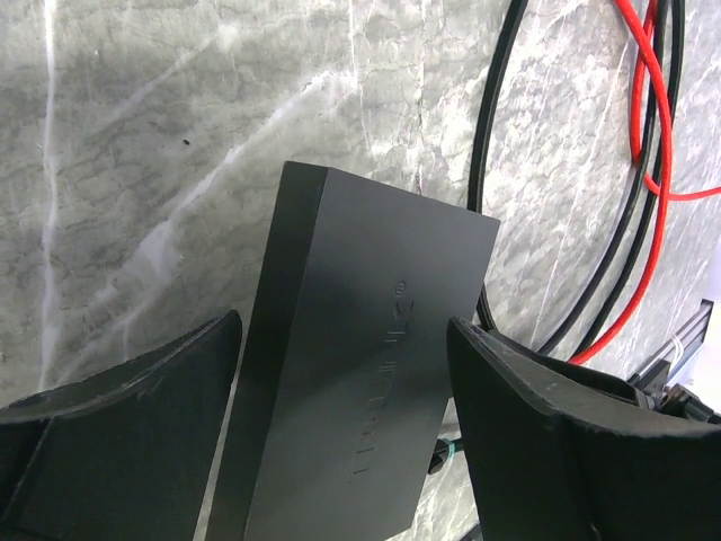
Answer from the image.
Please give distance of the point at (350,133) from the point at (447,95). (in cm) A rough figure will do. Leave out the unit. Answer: 6
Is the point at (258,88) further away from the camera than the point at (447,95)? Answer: nope
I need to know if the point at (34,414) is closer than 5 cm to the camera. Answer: nope
